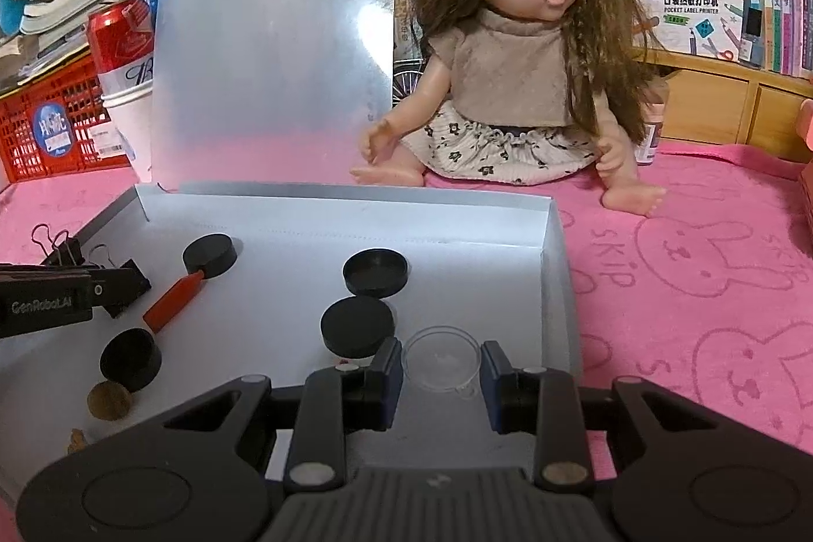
In camera terms, the target is the black disc near (356, 325): what left/right, up/down and forward/back move should the shallow white box near (489, 264) make to get there? Answer in millimeters.
Answer: left by 65, down by 26 and back by 38
Hey, quick question: would the black disc near (356, 325) be too wide for the gripper if the fingers open to 81mm? Yes or no?
Answer: No.
Someone wants to drag the doll near (531, 88) to the black disc near (356, 325). Do they drag it right or left in the picture?
Answer: left
If someone dragged the doll near (531, 88) to the black disc near (356, 325), would that drag bring the object closer to the camera or farther from it?
Answer: closer
If the doll near (531, 88) is your reference, is the black disc near (356, 325) up or down in this image?
Answer: down
